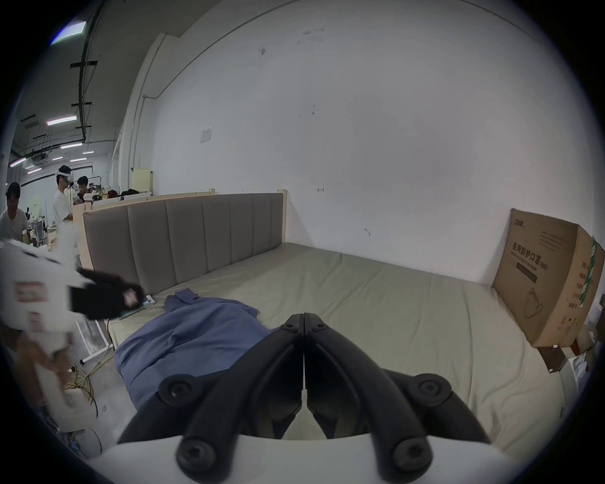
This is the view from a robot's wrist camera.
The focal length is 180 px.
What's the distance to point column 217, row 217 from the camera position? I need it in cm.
75.5 centimetres
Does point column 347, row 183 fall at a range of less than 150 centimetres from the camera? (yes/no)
Yes
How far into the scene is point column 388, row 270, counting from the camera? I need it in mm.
883 millimetres
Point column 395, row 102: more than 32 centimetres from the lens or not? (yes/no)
Yes
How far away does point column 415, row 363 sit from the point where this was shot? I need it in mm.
326 millimetres
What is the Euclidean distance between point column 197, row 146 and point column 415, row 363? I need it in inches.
98.5 inches
